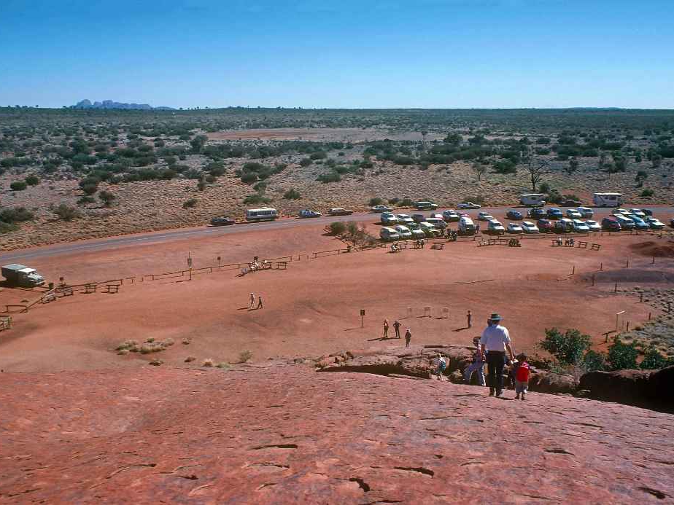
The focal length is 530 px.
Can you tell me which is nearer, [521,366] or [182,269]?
[521,366]

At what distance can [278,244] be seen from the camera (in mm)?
52707

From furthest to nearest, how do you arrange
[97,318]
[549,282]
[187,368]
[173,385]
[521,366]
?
[549,282], [97,318], [187,368], [173,385], [521,366]

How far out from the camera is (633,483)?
775 centimetres

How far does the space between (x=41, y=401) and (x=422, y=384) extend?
35.7 ft

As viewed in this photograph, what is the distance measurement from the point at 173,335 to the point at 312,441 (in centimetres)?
2022

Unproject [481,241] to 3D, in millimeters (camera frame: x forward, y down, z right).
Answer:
(53185, -1094, 14506)

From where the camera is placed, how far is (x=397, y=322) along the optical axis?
28617 millimetres

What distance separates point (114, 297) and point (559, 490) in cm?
3447

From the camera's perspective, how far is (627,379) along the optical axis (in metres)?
15.2

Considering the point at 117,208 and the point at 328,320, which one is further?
the point at 117,208

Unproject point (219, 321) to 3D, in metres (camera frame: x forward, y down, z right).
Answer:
(30.80, 4.01, -6.80)

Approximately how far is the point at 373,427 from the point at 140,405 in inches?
317

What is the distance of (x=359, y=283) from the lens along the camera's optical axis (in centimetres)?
3895

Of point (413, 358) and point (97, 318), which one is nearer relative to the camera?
point (413, 358)

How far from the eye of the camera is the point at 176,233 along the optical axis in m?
57.6

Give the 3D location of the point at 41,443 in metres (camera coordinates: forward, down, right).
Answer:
(12.45, 4.44, -6.85)

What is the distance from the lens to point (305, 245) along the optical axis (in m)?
53.0

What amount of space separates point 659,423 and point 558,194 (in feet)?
233

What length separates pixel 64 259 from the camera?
4719 centimetres

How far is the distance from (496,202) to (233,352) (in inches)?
2265

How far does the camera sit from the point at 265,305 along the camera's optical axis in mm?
33931

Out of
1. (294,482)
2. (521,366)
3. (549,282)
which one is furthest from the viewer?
(549,282)
